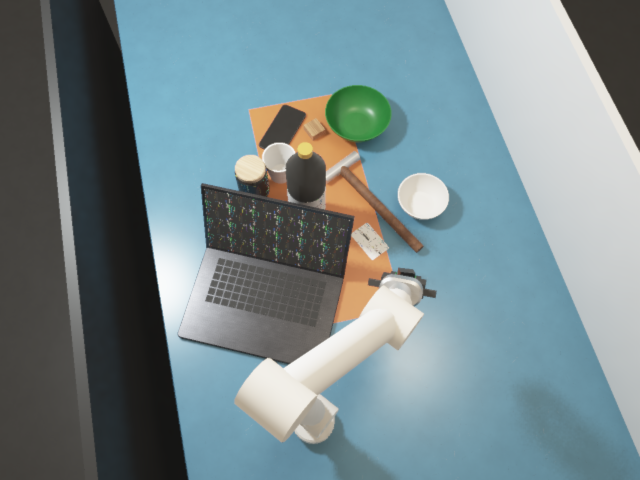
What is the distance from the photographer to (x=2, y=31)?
266.4 cm

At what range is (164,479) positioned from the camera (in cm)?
147.4

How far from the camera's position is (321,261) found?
1452mm

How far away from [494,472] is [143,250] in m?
1.145

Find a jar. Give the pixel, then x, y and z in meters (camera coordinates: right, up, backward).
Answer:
(252,175), at (-0.158, 0.151, -1.471)

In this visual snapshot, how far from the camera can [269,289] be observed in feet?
4.815

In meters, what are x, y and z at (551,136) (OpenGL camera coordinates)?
(0.516, 0.231, -1.401)

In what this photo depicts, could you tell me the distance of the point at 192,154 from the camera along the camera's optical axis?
5.341ft

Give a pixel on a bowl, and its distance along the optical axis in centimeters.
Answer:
(358, 113), 167.5 centimeters

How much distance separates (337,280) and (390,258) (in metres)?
0.143

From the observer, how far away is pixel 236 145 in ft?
5.378

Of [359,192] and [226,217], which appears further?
[359,192]

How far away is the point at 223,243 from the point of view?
1.484 meters

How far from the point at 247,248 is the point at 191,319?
0.208 metres

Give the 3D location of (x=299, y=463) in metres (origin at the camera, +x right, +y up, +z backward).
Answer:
(-0.043, -0.473, -1.328)

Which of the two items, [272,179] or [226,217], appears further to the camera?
[272,179]

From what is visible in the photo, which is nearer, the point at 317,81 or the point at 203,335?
the point at 203,335

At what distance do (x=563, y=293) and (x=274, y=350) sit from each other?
69.1 centimetres

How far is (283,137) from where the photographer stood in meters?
1.639
